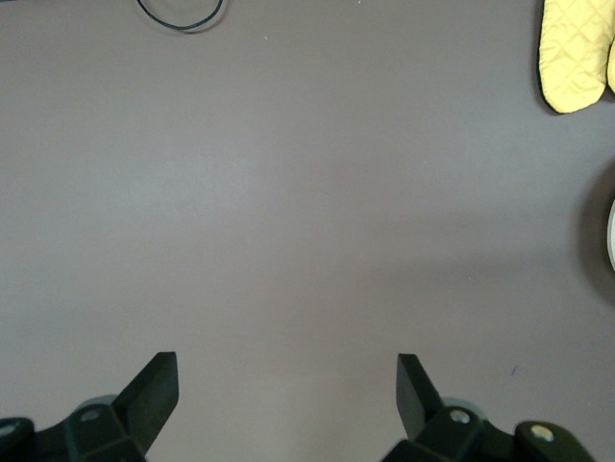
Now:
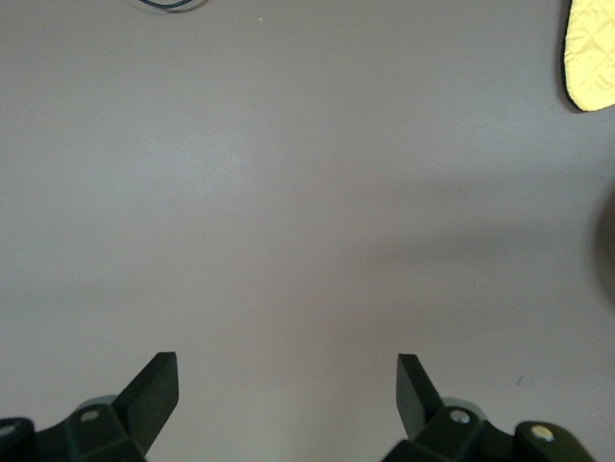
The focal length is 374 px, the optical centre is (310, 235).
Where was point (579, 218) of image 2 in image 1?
[563, 211]
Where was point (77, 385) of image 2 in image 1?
[93, 375]
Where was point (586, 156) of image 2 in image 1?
[566, 154]
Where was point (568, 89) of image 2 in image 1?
[544, 93]
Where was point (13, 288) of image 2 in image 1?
[39, 282]
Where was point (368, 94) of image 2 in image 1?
[362, 101]
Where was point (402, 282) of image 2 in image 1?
[397, 274]
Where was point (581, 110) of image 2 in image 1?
[558, 112]
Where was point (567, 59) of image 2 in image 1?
[541, 67]
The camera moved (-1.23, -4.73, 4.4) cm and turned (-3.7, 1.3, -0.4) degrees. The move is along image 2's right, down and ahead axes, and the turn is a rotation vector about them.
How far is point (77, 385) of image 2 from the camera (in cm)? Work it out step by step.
In image 1: (93, 375)
Lens distortion: small
With the camera's turn undone = (93, 375) rotated by (3.7, -1.3, 0.4) degrees = (85, 348)
Disparity in y = 348 - 385 = -37 px
Pixels from centre = 348 - 235 = 113 px
Depth = (focal length * move down - pixels from centre * move ahead) / disparity = (374 * (-4.73) - 113 * 4.4) / (-37) = (-1769.02 - 497.2) / (-37) = -2266.22 / (-37) = 61.2 cm
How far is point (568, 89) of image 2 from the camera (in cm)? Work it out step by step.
In image 1: (544, 93)
Lens distortion: small
With the camera's turn undone = (544, 93) rotated by (3.7, -1.3, 0.4) degrees = (539, 69)
Disparity in x = 539 - 568 = -29 px
Pixels from centre = 539 - 310 = 229 px
Depth = (focal length * move right - pixels from centre * move ahead) / disparity = (374 * (-1.23) - 229 * 4.4) / (-29) = (-460.02 - 1007.6) / (-29) = -1467.62 / (-29) = 50.6 cm
